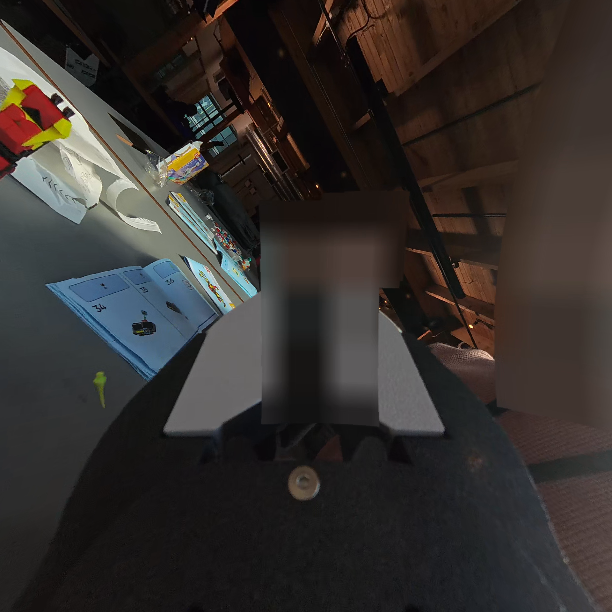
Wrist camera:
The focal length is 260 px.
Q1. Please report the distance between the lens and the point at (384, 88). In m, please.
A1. I'd estimate 3.301 m.

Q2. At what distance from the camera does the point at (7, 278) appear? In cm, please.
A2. It's roughly 15.9 cm from the lens.

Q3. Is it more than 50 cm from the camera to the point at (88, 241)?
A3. No.

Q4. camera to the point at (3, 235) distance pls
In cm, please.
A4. It's roughly 17.7 cm from the lens.

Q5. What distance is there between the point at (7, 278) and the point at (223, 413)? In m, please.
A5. Approximately 0.194 m.

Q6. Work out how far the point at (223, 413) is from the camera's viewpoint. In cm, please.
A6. Looks like 6.6 cm.

